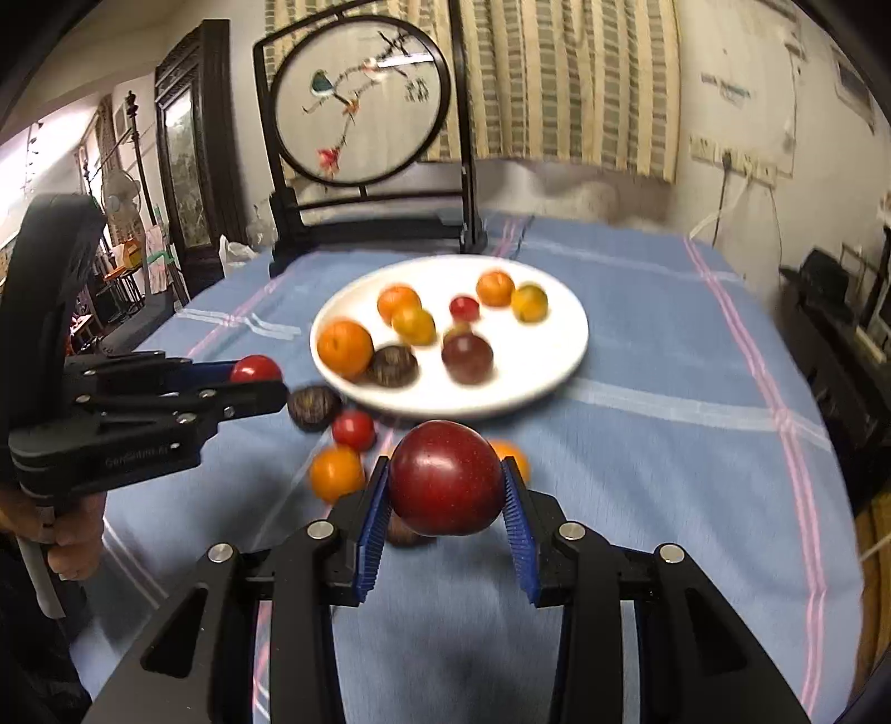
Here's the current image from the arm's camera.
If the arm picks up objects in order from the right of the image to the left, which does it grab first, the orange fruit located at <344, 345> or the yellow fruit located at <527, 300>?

the yellow fruit

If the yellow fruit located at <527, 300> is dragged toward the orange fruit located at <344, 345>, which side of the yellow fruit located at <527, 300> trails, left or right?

right

